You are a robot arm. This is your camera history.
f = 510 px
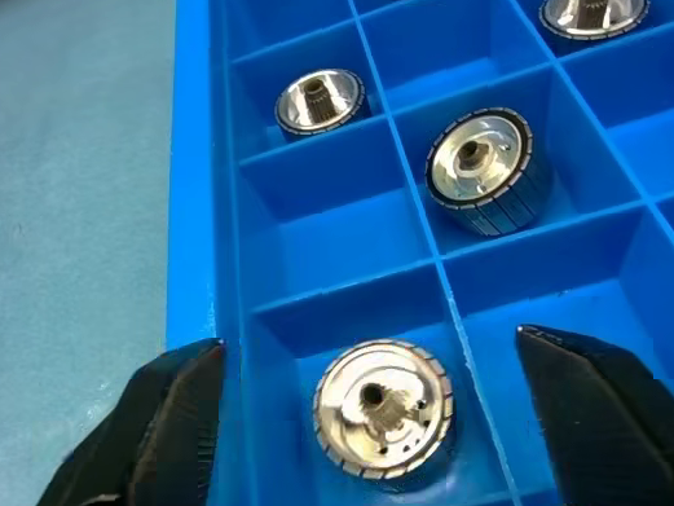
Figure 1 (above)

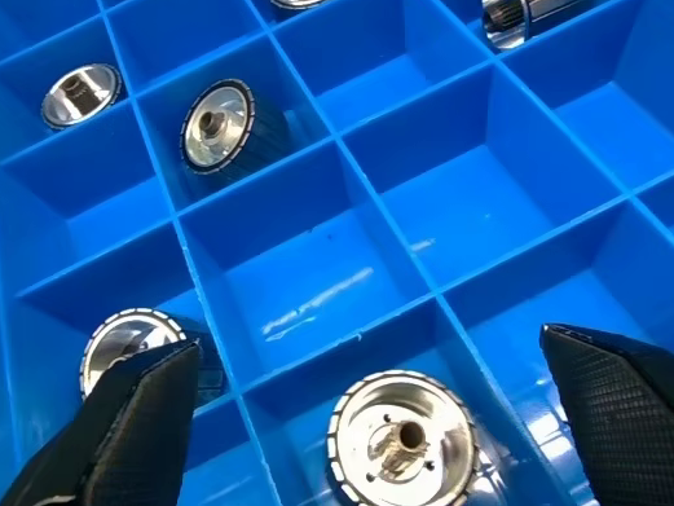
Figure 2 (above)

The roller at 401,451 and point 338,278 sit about 6.5 centimeters from each other.
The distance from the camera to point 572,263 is 14.6 centimeters.
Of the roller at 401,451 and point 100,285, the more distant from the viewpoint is point 100,285.
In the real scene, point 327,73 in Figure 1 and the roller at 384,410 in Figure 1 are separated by 12.2 centimeters, point to point.
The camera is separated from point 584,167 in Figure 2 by 13.7 centimeters.
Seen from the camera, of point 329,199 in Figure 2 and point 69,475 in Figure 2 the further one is point 329,199 in Figure 2.
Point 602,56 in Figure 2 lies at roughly 17.1 centimeters from the camera.
